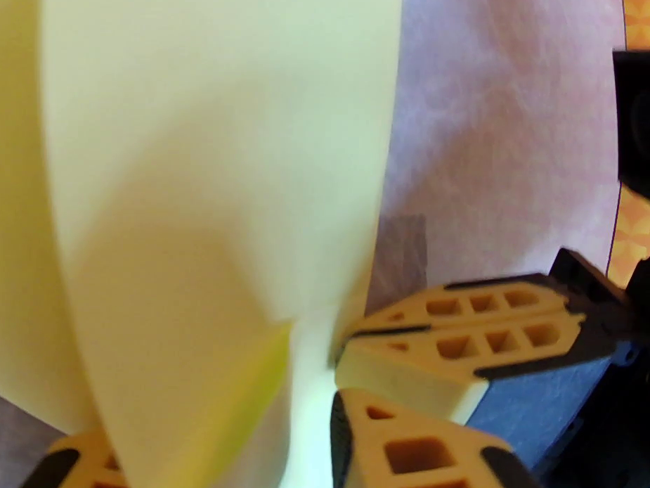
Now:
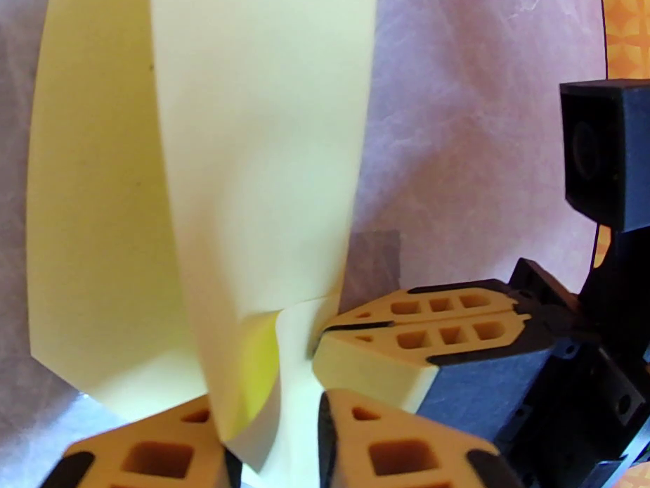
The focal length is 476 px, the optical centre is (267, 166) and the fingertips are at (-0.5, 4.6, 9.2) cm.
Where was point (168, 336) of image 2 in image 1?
[158, 357]
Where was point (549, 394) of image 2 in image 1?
[602, 405]
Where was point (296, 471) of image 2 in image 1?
out of view
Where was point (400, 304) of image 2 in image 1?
[437, 303]
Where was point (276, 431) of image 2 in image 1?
[286, 459]
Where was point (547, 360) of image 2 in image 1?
[606, 369]
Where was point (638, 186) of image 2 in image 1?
out of view
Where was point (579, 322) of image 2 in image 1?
[638, 323]
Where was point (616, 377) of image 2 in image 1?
out of view
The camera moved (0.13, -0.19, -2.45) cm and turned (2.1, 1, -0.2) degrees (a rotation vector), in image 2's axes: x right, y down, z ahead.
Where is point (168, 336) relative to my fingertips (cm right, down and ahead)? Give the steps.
Same point in image 1: (158, 357)
Lens distortion: small
With the camera's turn undone = (158, 357) rotated by (-2.1, -1, 0.2) degrees = (147, 378)
Disparity in y = 378 − 336 = 42 px
Pixels from centre = 378 − 166 = 212 px
Depth = (focal length × move down − pixels from centre × move ahead) / disparity = (476 × (-0.19) − 212 × (-2.45)) / 42 = (-90.44 − (-519.4)) / 42 = 428.96 / 42 = 10.2 cm
Right of the camera ≈ -2.3 cm
Down from the camera ≈ 3.9 cm
From the fingertips = (right, down, depth) − fingertips = (-2.3, 3.9, 10.2) − (-0.5, 4.6, 9.2) = (-1.8, -0.7, 1.0) cm
Between the fingers? maybe
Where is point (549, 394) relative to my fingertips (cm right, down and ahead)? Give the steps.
Same point in image 1: (602, 405)
Lens distortion: too large to triangulate
Depth by eye ≈ 11.4 cm
Right of the camera ≈ 8.8 cm
Down from the camera ≈ 7.1 cm
From the fingertips = (right, down, depth) − fingertips = (8.8, 7.1, 11.4) − (-0.5, 4.6, 9.2) = (9.3, 2.5, 2.2) cm
Between the fingers? no
